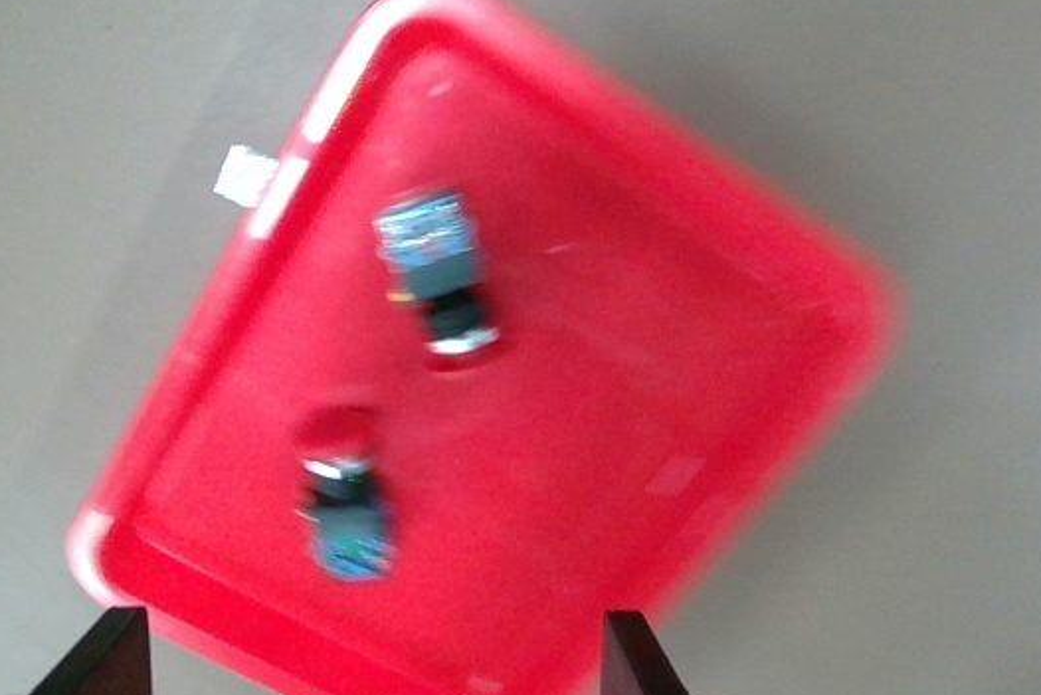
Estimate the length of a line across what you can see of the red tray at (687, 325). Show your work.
True size ≈ 26.8 cm
Edges: (224, 256), (721, 547)
Apparent size = √((721 - 224)² + (547 - 256)²) = 576 px
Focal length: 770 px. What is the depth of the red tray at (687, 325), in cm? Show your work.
Depth = focal length · true size / apparent size = 770 · 26.8 / 576 = 35.8 cm
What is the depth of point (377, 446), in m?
0.380
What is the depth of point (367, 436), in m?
0.368
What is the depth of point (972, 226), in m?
0.344
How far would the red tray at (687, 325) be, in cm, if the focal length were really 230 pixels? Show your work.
Depth = focal length · true size / apparent size = 230 · 26.8 / 576 = 10.7 cm
